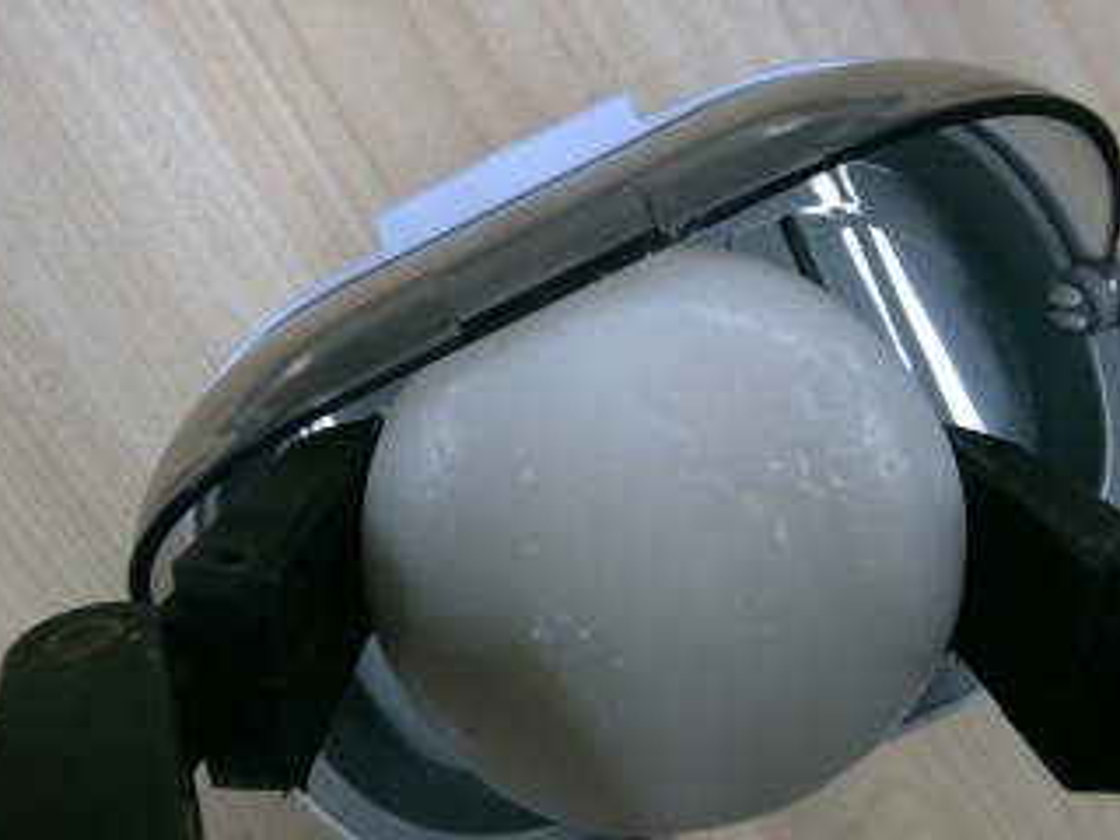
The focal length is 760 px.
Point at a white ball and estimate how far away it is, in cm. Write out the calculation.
Location: (666, 495)
Endpoints: (407, 685), (936, 420)
Size in pixels = √((936 − 407)² + (685 − 420)²) = 592 px
Physical size ≈ 6.1 cm
Depth = focal length × physical size ÷ size in pixels = 760 × 6.1 ÷ 592 = 7.8 cm
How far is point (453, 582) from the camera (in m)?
0.075
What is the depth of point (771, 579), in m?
0.073
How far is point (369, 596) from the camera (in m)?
0.083
